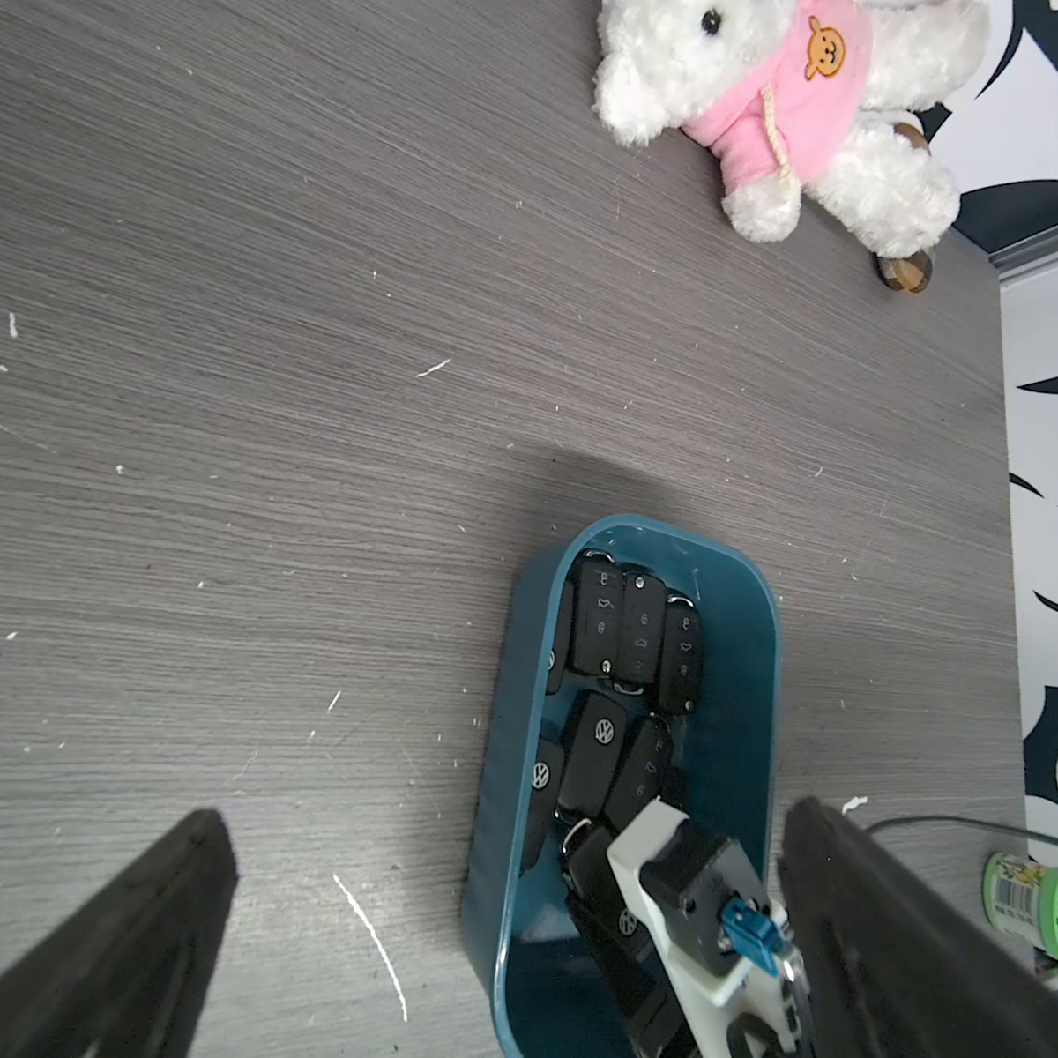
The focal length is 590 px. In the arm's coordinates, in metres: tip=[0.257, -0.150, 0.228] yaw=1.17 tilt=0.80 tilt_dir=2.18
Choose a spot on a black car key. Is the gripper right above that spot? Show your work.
Black car key: pixel (600, 718)
Spot straight below the gripper: (279, 702)
Gap right in the picture ≈ 0.170 m
Gap up in the picture ≈ -0.015 m
Picture right, in the arm's axes = (cos(yaw), sin(yaw)) = (cos(1.17), sin(1.17)) = (0.390, 0.921)
Picture up, in the arm's axes = (-sin(yaw), cos(yaw)) = (-0.921, 0.390)
Move = gap right × picture right + gap up × picture up = 0.170 × (0.390, 0.921) + (-0.015) × (-0.921, 0.390) = (0.080, 0.151) m
New position = tip + move = (0.257, -0.150) + (0.080, 0.151) = (0.337, 0.001) m
Distance to move = √(0.080² + 0.151²) = 0.171 m
Lined up (within 0.02 m)? 0.171 ≥ 0.02, so no
